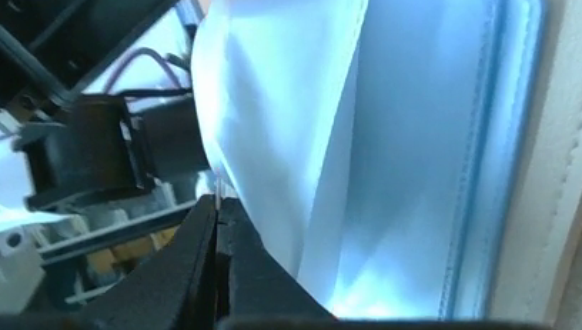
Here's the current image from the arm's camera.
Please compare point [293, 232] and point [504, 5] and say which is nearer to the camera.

Point [504, 5]

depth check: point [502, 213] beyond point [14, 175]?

No

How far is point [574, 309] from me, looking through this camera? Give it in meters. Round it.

0.10 metres

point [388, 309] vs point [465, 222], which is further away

Point [388, 309]

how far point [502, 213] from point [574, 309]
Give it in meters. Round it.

0.02 metres

